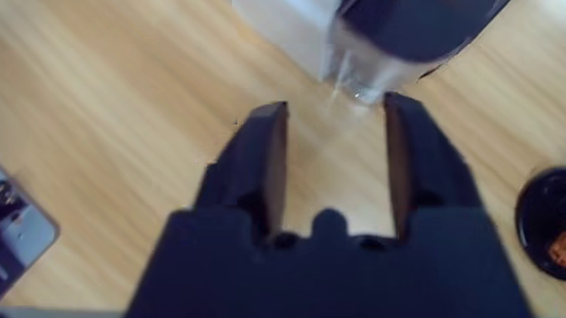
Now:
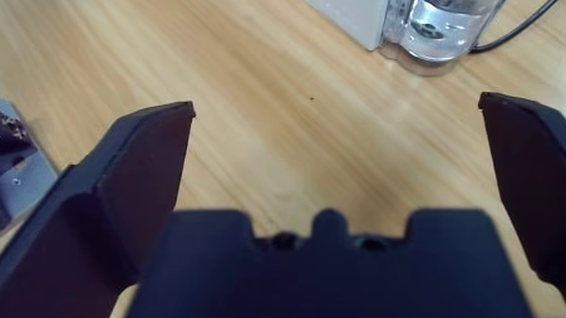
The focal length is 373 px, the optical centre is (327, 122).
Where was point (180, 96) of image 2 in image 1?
[146, 138]
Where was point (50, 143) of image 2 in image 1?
[38, 194]
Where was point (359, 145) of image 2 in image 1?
[310, 175]
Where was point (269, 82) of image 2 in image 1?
[226, 118]
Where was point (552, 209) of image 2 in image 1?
on the gripper
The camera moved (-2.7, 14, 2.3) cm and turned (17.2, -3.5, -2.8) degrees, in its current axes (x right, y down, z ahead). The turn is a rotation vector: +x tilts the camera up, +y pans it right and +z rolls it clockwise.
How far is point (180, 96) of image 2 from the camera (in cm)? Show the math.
Same point in image 1: (146, 138)
Lens distortion: small
Corrected for the turn = (146, 138) rotated by (-17.2, 3.5, 2.8) degrees = (161, 244)
Parallax in y = 244 − 96 = 148 px
Pixels from centre = 244 − 122 = 122 px
Depth = (focal length × move down − pixels from centre × move ahead) ÷ parallax = (373 × 14 − 122 × 2.3) ÷ 148 = (5222 − 280.6) ÷ 148 = 4941.4 ÷ 148 = 33.4 cm
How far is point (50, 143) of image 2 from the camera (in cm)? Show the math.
Same point in image 1: (38, 194)
Lens distortion: small
Corrected for the turn = (38, 194) rotated by (-17.2, 3.5, 2.8) degrees = (40, 299)
Parallax in y = 299 − 143 = 156 px
Pixels from centre = 299 − 122 = 177 px
Depth = (focal length × move down − pixels from centre × move ahead) ÷ parallax = (373 × 14 − 177 × 2.3) ÷ 156 = (5222 − 407.1) ÷ 156 = 4814.9 ÷ 156 = 30.9 cm
